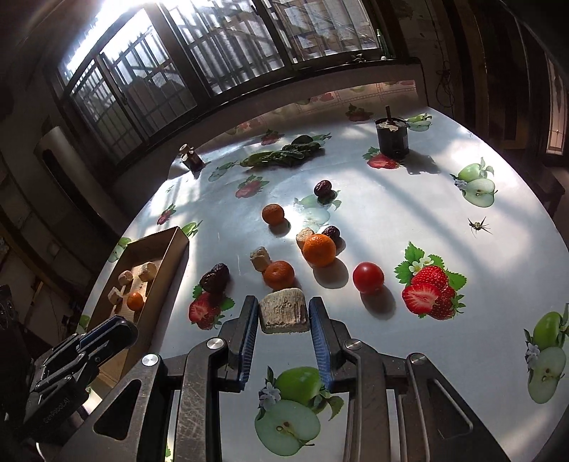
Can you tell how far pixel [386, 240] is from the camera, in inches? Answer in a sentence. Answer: It's 9.1 inches away.
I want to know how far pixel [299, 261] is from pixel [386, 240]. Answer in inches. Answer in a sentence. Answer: I'd say 4.2 inches.
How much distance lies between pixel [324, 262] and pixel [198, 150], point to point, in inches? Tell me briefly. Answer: ~28.1 inches
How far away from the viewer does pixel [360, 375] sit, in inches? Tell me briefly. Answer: 2.4 inches or so.
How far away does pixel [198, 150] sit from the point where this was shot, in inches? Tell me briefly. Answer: Depth: 28.4 inches.
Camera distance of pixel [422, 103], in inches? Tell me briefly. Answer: Close to 16.4 inches.
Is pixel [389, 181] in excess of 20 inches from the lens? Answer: No.
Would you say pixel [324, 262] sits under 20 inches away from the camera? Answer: Yes.
